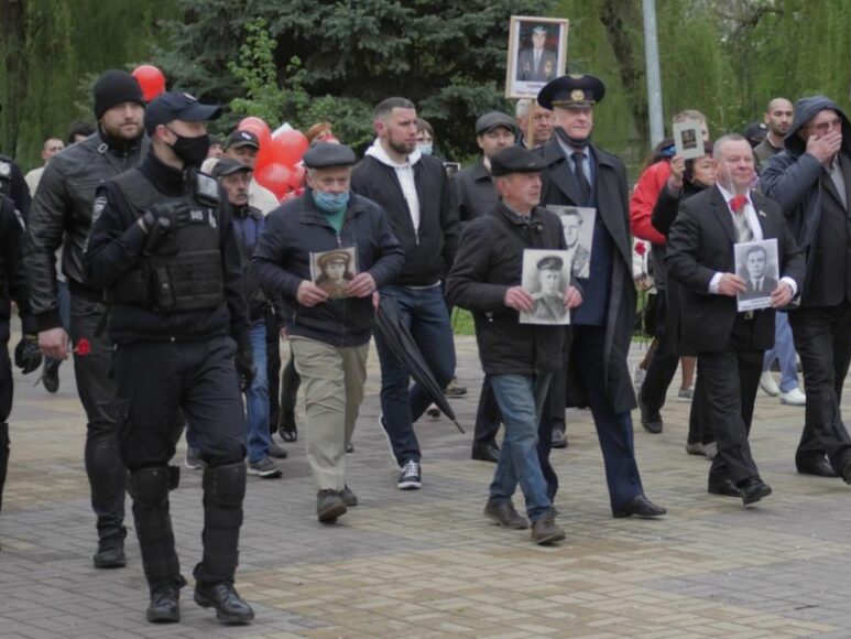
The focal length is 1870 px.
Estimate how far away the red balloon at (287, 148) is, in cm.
1383.6
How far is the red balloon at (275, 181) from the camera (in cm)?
1345.3
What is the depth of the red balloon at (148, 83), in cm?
1184.0
